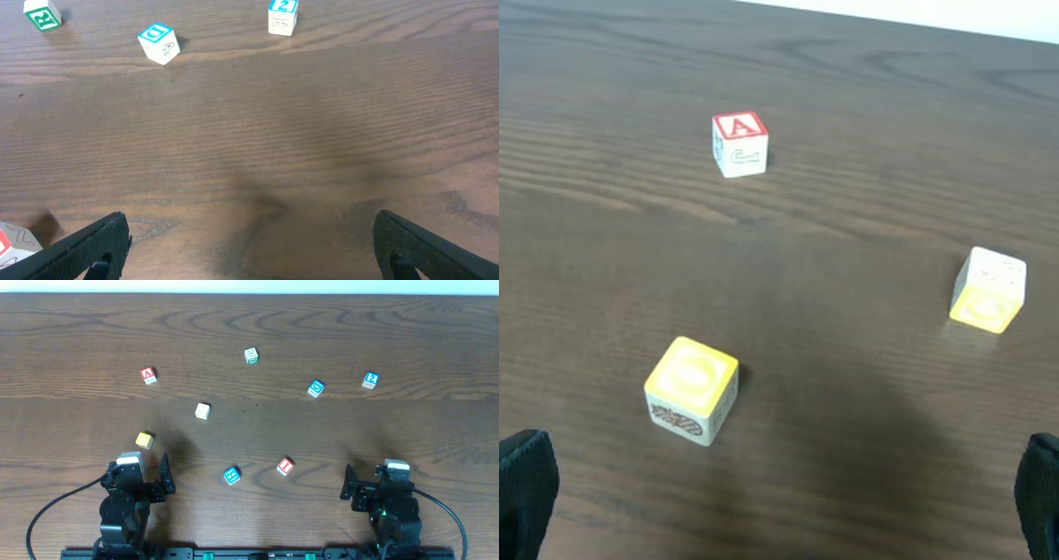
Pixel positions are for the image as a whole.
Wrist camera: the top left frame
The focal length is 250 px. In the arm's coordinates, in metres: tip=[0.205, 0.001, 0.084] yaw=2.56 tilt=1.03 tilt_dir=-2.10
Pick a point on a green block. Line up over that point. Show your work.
Green block: at (41, 14)
Going straight down, the gripper lands at: (259, 267)
Gap right in the image ≈ -0.282 m
Gap up in the image ≈ 0.296 m
Image right, in the arm's axes = (cos(yaw), sin(yaw)) = (cos(2.56), sin(2.56)) = (-0.836, 0.549)
Image up, in the arm's axes = (-sin(yaw), cos(yaw)) = (-0.549, -0.836)
Move = gap right * image right + gap up * image up = -0.282 * (-0.836, 0.549) + 0.296 * (-0.549, -0.836) = (0.073, -0.402) m
New position = tip + move = (0.205, 0.001) + (0.073, -0.402) = (0.278, -0.401) m
Distance to move = sqrt(0.073^2 + (-0.402)^2) = 0.409 m
Lined up already (within 0.02 m)? 0.409 >= 0.02, so no
